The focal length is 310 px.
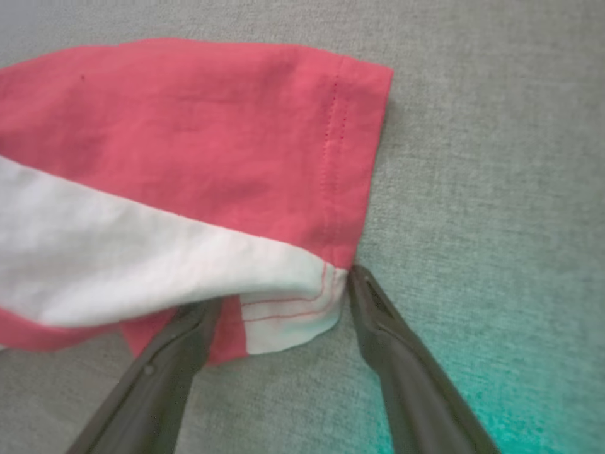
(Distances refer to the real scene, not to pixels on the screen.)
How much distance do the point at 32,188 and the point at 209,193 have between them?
0.152 feet

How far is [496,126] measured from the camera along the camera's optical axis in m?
0.109

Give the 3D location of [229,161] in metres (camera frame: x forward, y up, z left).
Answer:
(0.098, 0.021, 0.023)

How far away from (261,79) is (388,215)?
0.206ft

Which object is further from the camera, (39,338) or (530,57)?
(530,57)

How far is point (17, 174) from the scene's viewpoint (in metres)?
0.078

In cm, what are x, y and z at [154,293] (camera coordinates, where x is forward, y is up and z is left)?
(7.8, -1.8, 3.9)

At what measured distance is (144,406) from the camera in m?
0.058

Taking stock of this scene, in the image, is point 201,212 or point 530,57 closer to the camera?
point 201,212

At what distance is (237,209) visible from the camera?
3.72 inches

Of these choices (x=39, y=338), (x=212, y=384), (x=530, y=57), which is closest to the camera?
(x=39, y=338)

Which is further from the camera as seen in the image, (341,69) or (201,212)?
(341,69)

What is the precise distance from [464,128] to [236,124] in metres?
0.077

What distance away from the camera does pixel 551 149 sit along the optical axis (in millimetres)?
102

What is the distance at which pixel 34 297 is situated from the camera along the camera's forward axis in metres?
0.074

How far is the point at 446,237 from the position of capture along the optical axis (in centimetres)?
9.7

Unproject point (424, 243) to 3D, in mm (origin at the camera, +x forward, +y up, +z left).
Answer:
(98, -5, -37)

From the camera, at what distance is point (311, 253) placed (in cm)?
9.4

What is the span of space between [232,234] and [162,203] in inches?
0.90

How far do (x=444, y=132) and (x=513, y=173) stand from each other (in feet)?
0.083

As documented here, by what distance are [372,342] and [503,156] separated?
73mm

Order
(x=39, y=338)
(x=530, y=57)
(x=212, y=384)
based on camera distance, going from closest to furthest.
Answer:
(x=39, y=338)
(x=212, y=384)
(x=530, y=57)

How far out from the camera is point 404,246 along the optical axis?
0.324 ft
